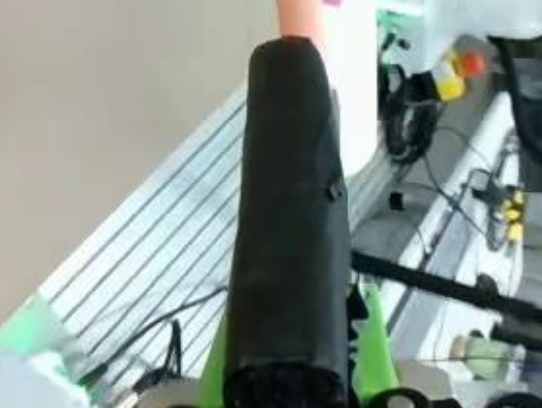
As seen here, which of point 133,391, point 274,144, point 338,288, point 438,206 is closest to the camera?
point 338,288

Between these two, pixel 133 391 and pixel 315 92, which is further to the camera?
pixel 133 391

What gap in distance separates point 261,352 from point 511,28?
37.37 inches

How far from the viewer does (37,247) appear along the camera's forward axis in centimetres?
46.7

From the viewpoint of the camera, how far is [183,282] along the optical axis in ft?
2.603

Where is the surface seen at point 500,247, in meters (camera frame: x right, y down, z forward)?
(0.512, 0.102, 1.510)

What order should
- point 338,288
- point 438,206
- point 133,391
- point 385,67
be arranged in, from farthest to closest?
point 438,206, point 385,67, point 133,391, point 338,288

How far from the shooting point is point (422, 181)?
1200mm

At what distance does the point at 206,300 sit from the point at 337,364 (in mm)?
736

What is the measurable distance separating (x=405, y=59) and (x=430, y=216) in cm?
26.4

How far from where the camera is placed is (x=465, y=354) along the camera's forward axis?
1.439 m

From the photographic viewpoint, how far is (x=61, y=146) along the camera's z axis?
0.463m

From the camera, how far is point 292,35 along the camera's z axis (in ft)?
0.590

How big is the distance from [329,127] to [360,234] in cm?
100.5

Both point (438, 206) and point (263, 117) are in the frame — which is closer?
point (263, 117)

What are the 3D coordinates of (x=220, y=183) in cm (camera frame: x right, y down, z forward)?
(-5.8, -2.3, 81.0)

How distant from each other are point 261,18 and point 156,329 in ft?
1.201

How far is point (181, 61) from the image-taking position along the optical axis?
0.537 m

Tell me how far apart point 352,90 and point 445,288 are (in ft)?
1.917

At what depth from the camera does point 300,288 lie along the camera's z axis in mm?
115

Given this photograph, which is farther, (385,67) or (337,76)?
(385,67)

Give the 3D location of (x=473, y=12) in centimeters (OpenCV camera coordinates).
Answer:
(29.3, -27.2, 95.6)

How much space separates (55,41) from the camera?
1.435 feet
